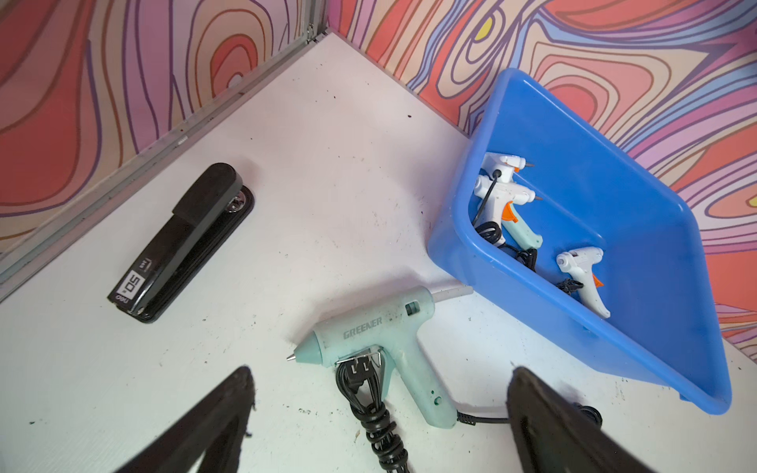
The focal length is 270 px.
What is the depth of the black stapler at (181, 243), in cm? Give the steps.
Actual size ≈ 5.1 cm
Edges: (162, 226), (204, 263)
Apparent size = sqrt((204 - 162)^2 + (263 - 226)^2) = 56 px
Distance = focal length * actual size / apparent size = 270 * 5.1 / 56 = 24.6 cm
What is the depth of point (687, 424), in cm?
43.9
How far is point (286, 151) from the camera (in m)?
0.358
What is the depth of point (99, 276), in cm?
24.5
